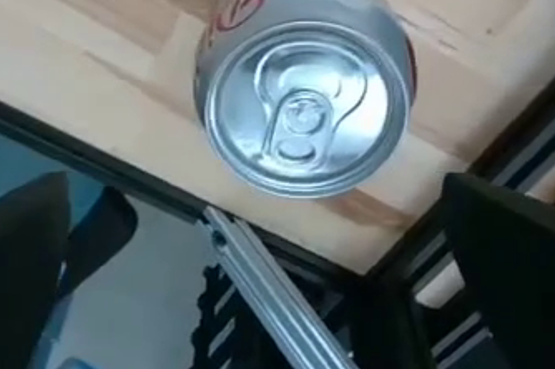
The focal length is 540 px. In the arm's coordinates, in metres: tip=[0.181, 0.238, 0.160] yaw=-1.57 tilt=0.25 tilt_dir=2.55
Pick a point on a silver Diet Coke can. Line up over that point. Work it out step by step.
Silver Diet Coke can: at (308, 105)
Where the gripper would land: (279, 84)
Gap right in the image ≈ 0.008 m
Gap up in the image ≈ -0.005 m
Image right, in the arm's axes = (cos(yaw), sin(yaw)) = (cos(-1.57), sin(-1.57)) = (0.001, -1.000)
Image up, in the arm's axes = (-sin(yaw), cos(yaw)) = (1.000, 0.001)
Move = gap right × image right + gap up × image up = 0.008 × (0.001, -1.000) + (-0.005) × (1.000, 0.001) = (-0.005, -0.008) m
New position = tip + move = (0.181, 0.238) + (-0.005, -0.008) = (0.176, 0.230) m
Length of the move = √((-0.005)² + (-0.008)²) = 0.009 m
Lined up to begin with (within 0.02 m)? 0.009 < 0.02, so yes
